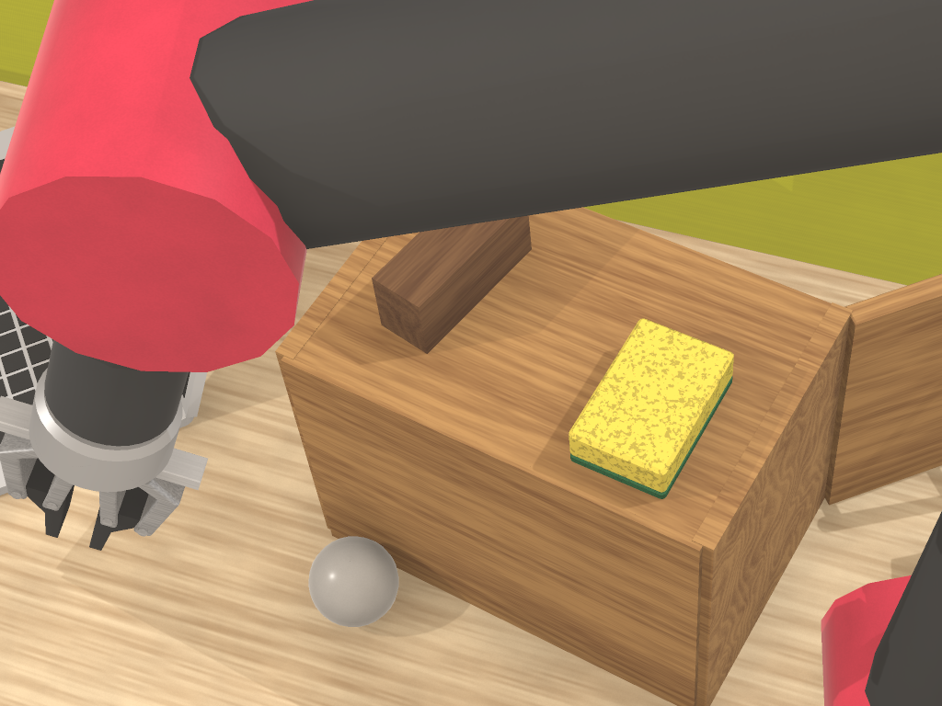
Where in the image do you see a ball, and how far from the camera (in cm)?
(353, 581), 108.7 cm

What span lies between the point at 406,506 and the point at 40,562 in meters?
0.273

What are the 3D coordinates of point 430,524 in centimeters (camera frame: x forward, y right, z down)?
(107.1, -2.5, 10.4)

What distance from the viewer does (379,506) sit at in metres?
1.091

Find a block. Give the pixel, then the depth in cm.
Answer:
(446, 277), 98.0 cm

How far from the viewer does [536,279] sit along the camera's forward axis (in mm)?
1029

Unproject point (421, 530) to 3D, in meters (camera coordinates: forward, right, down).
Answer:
(1.085, -0.030, 0.109)

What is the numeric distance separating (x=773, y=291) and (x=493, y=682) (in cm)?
30.0

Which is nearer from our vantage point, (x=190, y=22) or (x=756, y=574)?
(x=190, y=22)

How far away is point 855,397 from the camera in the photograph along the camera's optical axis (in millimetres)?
1053

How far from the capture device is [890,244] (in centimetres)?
152.3

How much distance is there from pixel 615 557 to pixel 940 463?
295 mm

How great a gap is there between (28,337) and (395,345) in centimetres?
38.1

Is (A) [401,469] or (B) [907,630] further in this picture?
(A) [401,469]

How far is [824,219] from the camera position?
5.008 ft

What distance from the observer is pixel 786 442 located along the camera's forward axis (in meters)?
0.975

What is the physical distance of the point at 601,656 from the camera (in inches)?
42.65

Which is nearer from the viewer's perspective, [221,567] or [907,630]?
[907,630]

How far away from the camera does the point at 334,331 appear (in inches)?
40.13
